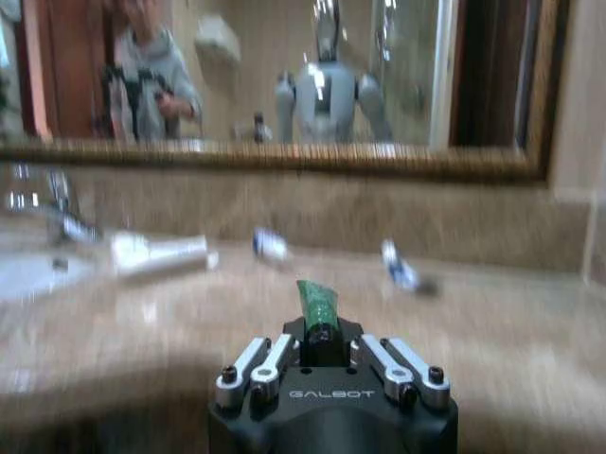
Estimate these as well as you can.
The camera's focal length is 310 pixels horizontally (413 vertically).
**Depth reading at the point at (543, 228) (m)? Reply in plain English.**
Measured from the camera, the point at (543, 228) is 0.586 m away.

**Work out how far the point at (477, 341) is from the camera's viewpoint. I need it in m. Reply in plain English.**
In this image, the depth of the point at (477, 341) is roughly 0.370 m.

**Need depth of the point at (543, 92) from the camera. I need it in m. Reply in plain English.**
The distance between the lens and the point at (543, 92) is 0.561 m.

